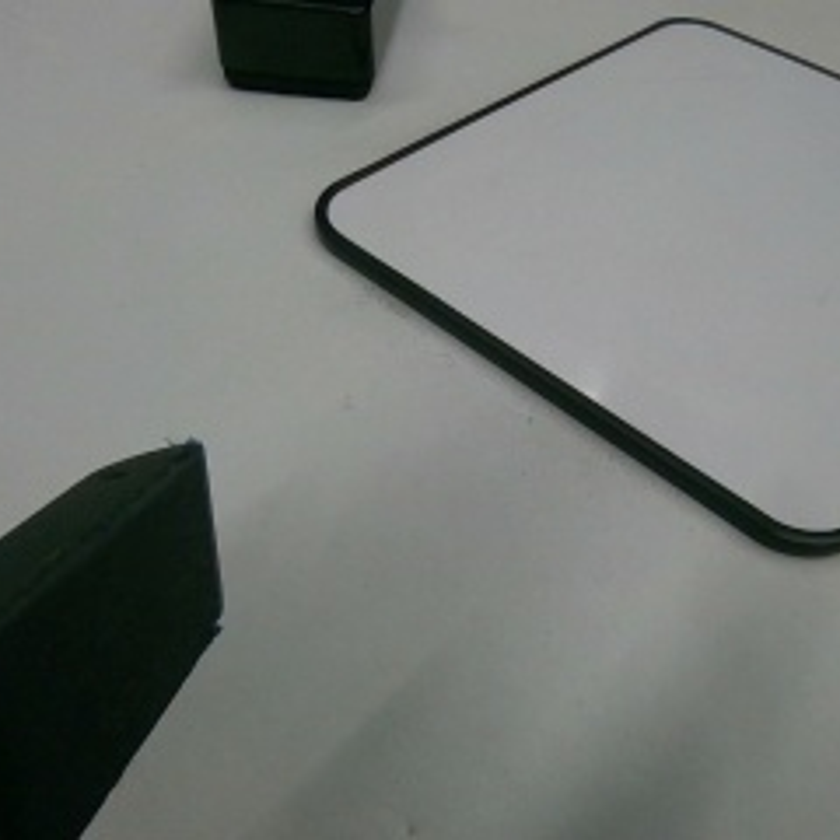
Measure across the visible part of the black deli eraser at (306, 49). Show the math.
Actual size ≈ 5.0 cm
Edges: (218, 49), (379, 49)
Size in pixels = 379 − 218 = 161 px
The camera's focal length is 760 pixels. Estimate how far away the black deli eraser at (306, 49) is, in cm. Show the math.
Depth = focal length × actual size / size in pixels = 760 × 5.0 / 161 = 23.6 cm
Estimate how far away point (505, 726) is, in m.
0.13
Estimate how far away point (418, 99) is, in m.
0.26
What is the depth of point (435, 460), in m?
0.16
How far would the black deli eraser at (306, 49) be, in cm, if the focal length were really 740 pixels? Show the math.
Depth = focal length × actual size / size in pixels = 740 × 5.0 / 161 = 23.0 cm
